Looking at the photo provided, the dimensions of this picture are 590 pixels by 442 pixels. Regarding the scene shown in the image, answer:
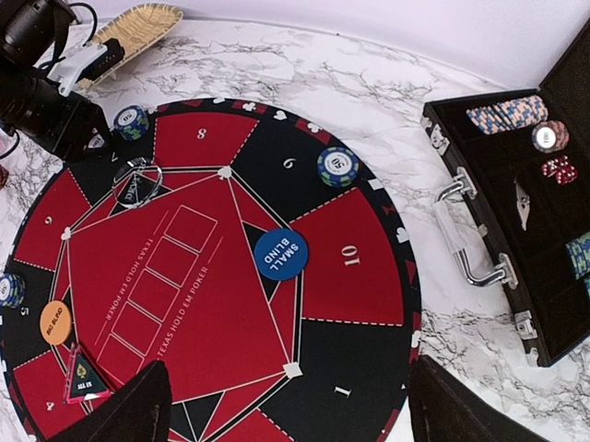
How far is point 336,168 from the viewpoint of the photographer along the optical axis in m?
0.30

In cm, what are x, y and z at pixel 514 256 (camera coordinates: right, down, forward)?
(20.4, 3.4, 23.4)

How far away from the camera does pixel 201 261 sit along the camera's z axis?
0.943 feet

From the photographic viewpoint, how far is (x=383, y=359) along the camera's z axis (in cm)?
24.1

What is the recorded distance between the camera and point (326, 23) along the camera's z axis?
42.6cm

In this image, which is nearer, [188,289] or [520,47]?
[188,289]

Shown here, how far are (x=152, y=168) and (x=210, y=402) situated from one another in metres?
0.25

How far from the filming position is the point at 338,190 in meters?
0.31

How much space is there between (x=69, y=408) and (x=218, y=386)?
0.561 ft

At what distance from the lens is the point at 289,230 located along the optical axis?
0.29 m

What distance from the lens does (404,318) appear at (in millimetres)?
254

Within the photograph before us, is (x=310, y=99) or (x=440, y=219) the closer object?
(x=440, y=219)

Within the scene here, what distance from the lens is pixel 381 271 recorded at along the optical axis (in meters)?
0.27

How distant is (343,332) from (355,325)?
12 millimetres

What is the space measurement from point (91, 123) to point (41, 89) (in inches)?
2.70

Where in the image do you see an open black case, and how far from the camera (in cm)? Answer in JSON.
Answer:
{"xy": [544, 184], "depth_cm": 28.6}

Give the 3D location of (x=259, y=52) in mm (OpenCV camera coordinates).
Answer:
(-39, -237, 409)

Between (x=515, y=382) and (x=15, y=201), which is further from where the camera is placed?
(x=15, y=201)

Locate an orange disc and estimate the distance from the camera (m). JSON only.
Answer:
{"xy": [55, 322], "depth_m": 0.264}
